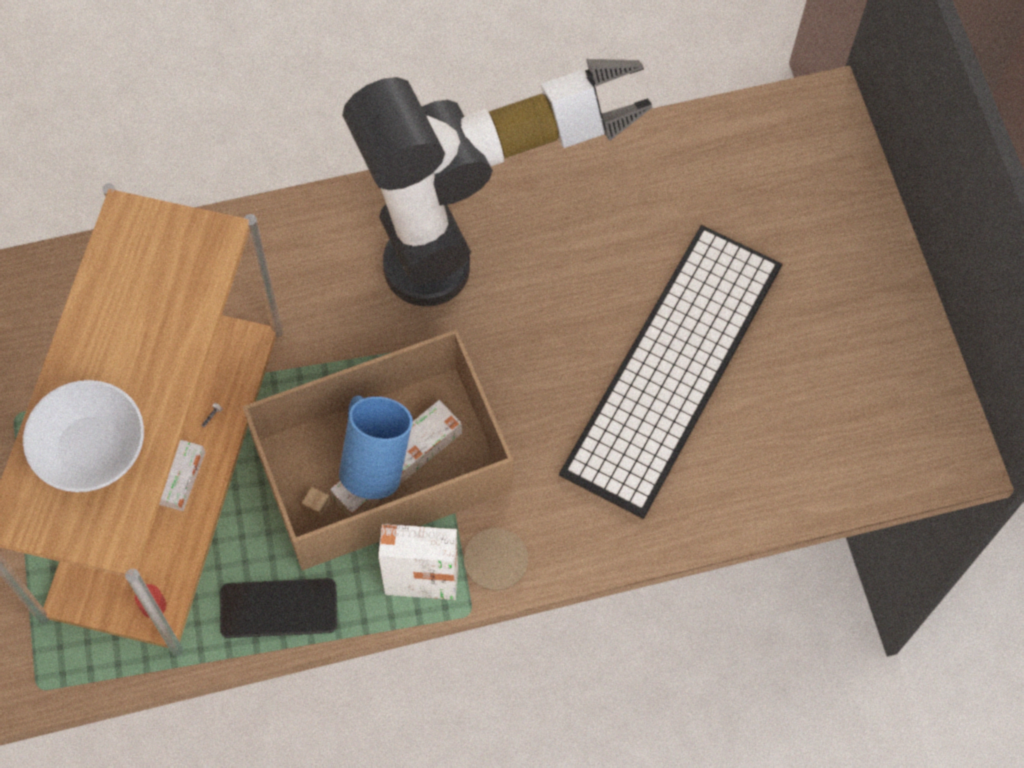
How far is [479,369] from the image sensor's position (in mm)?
2529

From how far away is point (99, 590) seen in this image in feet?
7.81

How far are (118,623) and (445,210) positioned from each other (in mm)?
699

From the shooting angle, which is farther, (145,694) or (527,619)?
(527,619)

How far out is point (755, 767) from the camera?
125.11 inches

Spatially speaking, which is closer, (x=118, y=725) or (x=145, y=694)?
(x=145, y=694)

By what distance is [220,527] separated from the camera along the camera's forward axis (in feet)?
7.98

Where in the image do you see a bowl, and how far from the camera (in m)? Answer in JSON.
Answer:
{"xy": [83, 436], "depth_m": 2.120}

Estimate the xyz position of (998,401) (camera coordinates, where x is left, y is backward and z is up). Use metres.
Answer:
(-0.656, -2.453, -0.024)

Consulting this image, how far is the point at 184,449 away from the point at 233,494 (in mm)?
90

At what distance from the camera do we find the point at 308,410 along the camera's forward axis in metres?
2.45

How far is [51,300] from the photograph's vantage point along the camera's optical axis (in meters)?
2.56

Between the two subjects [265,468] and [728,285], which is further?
[728,285]

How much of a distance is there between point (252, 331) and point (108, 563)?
54.8 centimetres

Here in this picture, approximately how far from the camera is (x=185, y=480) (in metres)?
2.41

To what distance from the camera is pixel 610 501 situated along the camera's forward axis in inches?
96.47

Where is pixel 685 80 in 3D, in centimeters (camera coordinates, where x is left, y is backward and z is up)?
(-35.5, -372.4, 62.1)

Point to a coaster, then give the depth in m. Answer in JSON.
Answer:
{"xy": [495, 559], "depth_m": 2.416}

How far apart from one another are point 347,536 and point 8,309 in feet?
2.00
